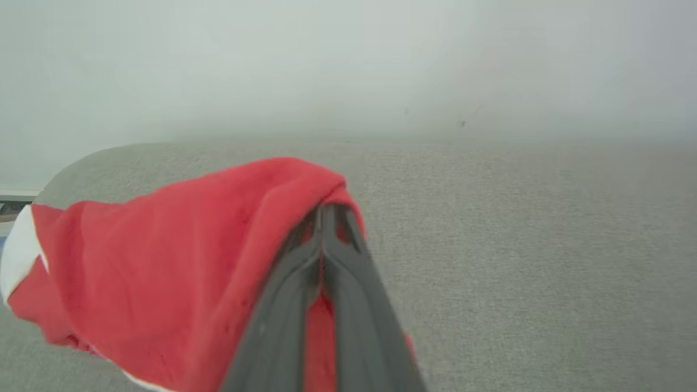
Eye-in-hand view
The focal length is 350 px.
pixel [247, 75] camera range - 44.9 centimetres
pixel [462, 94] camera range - 48.2 centimetres
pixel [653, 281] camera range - 27.5 centimetres
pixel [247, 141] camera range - 39.1 centimetres
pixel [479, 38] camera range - 41.7 centimetres
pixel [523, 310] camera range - 25.8 centimetres
